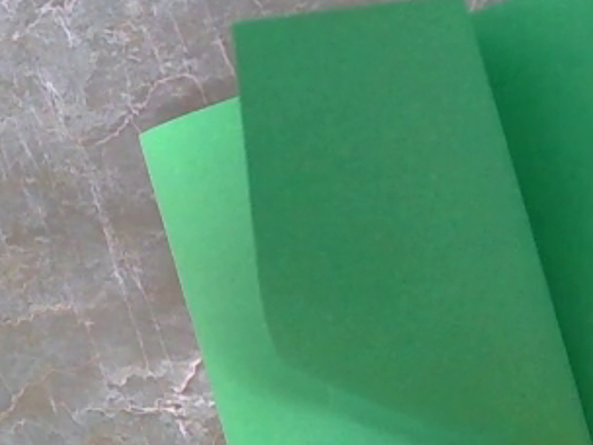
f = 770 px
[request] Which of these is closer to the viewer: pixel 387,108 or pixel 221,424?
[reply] pixel 387,108
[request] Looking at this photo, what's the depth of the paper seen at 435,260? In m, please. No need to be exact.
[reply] 0.08 m
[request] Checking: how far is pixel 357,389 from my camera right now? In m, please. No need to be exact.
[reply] 0.09 m
